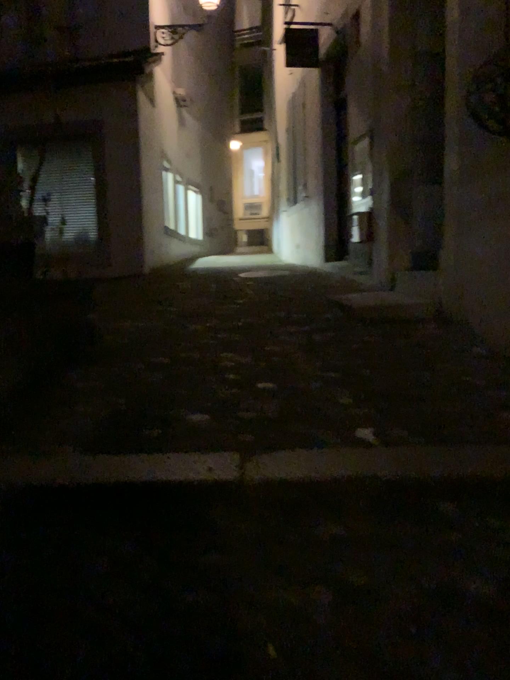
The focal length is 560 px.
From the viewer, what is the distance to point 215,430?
8.05 ft

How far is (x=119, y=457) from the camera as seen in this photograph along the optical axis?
86.7 inches

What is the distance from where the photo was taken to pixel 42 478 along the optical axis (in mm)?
2051

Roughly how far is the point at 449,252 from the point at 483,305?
25.9 inches

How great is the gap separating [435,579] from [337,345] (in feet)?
7.06

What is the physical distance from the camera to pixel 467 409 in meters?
2.69

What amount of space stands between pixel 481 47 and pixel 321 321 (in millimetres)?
2096

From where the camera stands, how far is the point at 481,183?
11.9 feet

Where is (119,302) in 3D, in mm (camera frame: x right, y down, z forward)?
(-1153, -255, 4848)

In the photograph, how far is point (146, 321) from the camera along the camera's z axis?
4.26m

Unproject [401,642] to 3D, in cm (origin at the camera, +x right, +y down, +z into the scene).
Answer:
(37, 78, 143)

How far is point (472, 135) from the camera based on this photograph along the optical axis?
3691 millimetres

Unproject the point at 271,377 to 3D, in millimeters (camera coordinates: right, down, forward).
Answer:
(94, 247, 3121)

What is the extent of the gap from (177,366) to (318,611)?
1.94 meters

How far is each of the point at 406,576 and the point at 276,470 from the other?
0.62m

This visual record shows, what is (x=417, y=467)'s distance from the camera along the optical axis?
2145 mm

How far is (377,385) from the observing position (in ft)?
9.83
